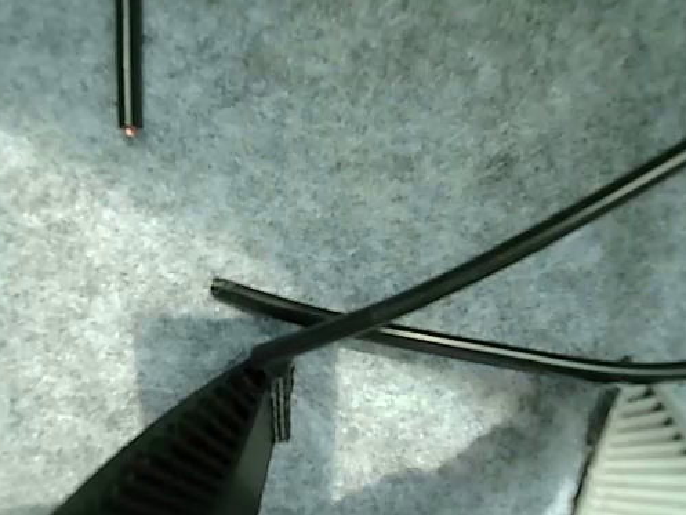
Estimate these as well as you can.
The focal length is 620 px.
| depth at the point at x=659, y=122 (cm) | 12.7 |
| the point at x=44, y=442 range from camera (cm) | 12.1 |
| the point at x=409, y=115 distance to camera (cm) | 12.0 |
